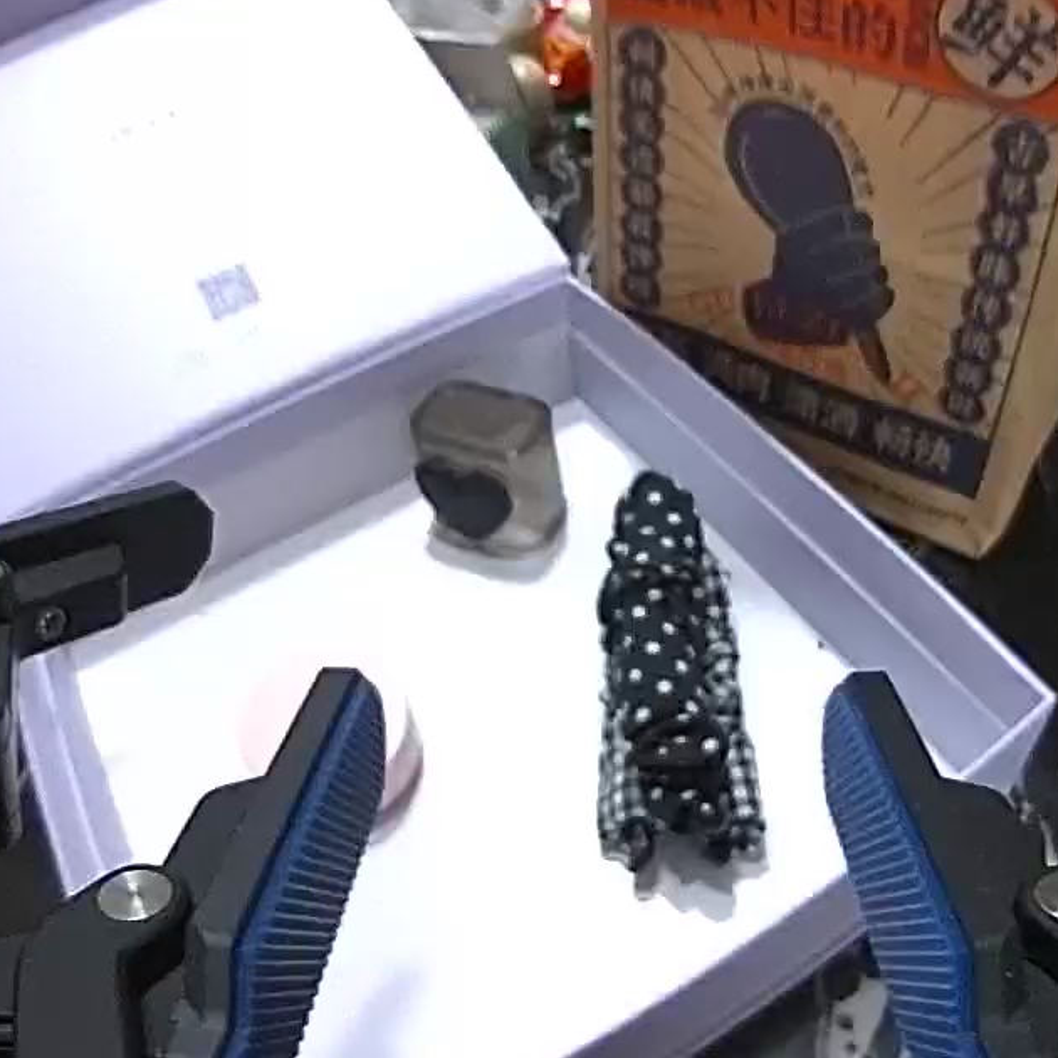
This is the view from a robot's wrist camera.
- If the image is turned a quarter turn clockwise, does the black heart end up lower or higher than the black polka-dot scrunchie?
- higher
- If you widened the canvas to add room next to the black polka-dot scrunchie on the side away from the black heart, which edge would you extend, left or right?
- right
